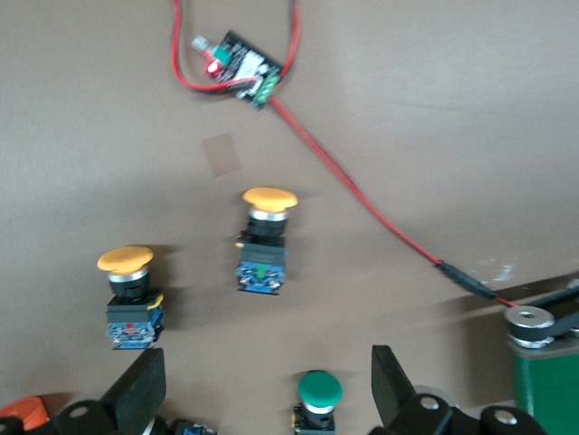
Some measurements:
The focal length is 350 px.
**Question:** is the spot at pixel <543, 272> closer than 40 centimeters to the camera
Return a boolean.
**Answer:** True

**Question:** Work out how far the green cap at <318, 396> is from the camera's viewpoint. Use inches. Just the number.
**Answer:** 11.6

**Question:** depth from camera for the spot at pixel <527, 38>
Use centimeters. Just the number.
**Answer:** 25.9

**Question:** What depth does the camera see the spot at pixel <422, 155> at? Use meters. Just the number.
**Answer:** 0.277

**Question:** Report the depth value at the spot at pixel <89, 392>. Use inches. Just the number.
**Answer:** 12.5

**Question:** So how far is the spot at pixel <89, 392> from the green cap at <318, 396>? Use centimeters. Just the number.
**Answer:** 20.9

